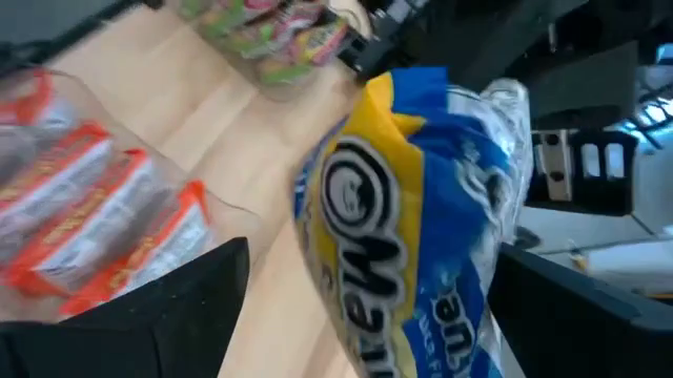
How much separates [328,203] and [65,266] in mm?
272

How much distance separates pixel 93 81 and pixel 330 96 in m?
0.341

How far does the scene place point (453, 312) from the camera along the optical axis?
0.275ft

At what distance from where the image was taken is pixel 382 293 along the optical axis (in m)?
0.085

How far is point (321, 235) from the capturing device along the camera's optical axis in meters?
0.090

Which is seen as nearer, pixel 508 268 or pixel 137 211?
pixel 508 268

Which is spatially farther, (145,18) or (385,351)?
(145,18)

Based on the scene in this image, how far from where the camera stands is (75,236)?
0.264 meters

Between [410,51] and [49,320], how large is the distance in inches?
23.83

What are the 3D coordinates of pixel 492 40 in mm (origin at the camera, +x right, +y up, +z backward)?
(44, 42, -93)

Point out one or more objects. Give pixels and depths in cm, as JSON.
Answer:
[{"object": "packet", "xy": [409, 210], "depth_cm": 7.5}]

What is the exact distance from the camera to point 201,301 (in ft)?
0.240

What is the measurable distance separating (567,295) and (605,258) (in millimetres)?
2889

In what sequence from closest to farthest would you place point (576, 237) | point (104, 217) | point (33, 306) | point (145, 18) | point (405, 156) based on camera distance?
point (405, 156) → point (104, 217) → point (33, 306) → point (145, 18) → point (576, 237)

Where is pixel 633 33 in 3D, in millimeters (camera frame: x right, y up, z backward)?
(102, 54, -115)

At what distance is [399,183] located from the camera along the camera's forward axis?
7.4 centimetres

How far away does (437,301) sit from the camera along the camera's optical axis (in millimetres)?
82

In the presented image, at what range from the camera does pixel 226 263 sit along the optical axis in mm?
85
